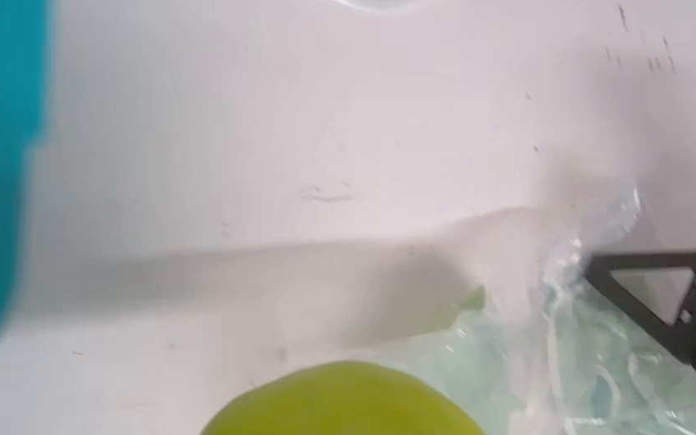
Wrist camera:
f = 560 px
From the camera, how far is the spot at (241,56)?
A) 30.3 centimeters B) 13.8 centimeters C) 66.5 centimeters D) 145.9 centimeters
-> A) 30.3 centimeters
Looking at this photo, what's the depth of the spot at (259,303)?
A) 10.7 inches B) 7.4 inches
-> A) 10.7 inches
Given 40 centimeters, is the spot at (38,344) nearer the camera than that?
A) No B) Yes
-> B) Yes
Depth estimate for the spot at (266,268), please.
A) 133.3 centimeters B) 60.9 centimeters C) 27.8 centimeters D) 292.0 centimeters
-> C) 27.8 centimeters
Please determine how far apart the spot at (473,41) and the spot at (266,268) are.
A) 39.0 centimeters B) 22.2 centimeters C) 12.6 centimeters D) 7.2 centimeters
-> B) 22.2 centimeters
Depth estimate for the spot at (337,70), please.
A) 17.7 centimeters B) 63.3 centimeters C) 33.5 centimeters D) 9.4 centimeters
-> C) 33.5 centimeters
